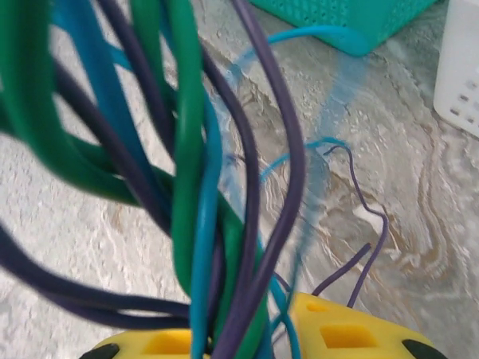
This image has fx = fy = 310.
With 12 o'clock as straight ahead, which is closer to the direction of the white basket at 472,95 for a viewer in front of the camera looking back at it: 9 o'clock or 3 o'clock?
9 o'clock
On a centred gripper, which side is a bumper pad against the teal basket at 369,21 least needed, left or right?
left
